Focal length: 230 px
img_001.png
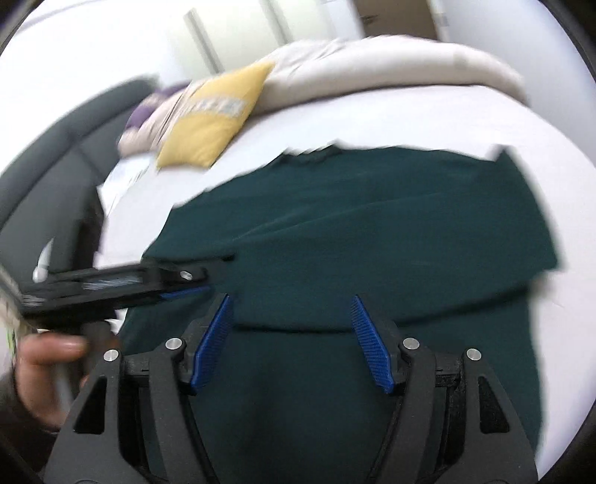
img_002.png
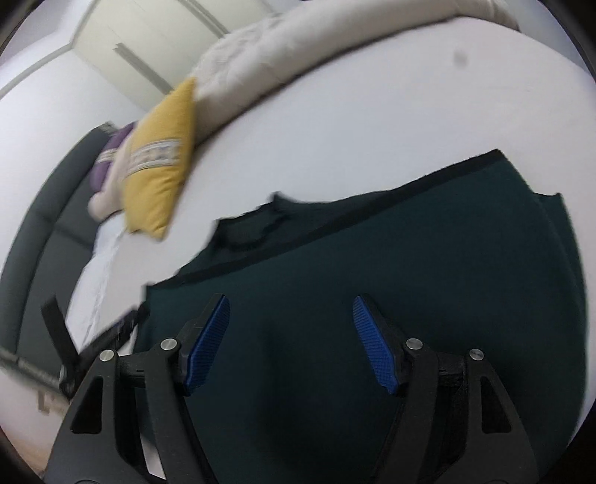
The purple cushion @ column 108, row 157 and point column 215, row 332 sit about 1.27 m from each other.
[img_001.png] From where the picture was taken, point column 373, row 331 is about 0.09 m away.
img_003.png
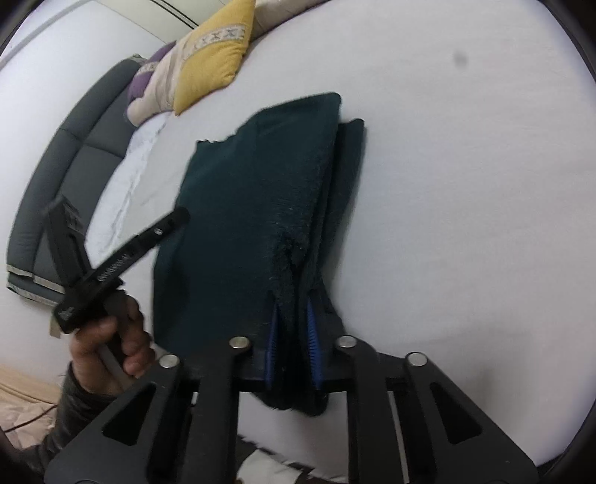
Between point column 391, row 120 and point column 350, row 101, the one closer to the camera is point column 391, row 120.
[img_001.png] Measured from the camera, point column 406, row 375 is 0.06 m away.
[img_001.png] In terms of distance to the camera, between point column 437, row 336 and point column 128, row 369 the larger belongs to point column 437, row 336.
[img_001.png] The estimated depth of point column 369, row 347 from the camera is 0.09 m.
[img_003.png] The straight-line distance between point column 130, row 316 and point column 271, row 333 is 0.21 m.
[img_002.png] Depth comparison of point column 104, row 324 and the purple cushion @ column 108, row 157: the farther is the purple cushion @ column 108, row 157.
